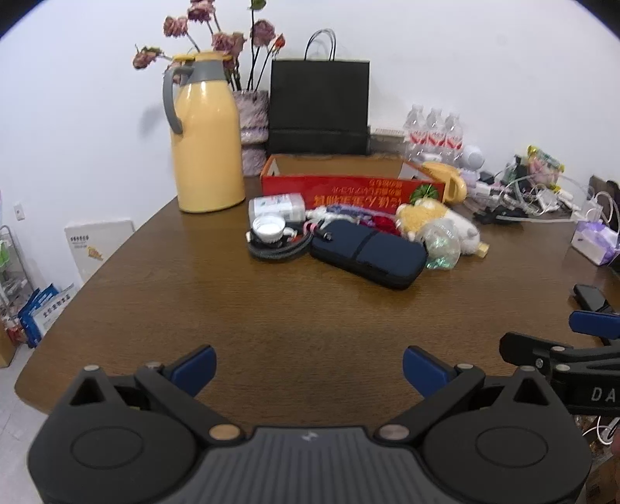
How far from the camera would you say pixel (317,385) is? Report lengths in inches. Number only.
8.3
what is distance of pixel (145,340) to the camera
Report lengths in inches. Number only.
9.5
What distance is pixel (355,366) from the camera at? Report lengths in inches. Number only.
8.9
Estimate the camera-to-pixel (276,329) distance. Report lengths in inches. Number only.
10.3
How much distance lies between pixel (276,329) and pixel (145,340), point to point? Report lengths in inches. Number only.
5.1
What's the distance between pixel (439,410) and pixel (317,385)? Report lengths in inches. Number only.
6.1
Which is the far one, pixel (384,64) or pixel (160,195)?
pixel (160,195)
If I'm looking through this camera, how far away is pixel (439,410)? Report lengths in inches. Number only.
2.6
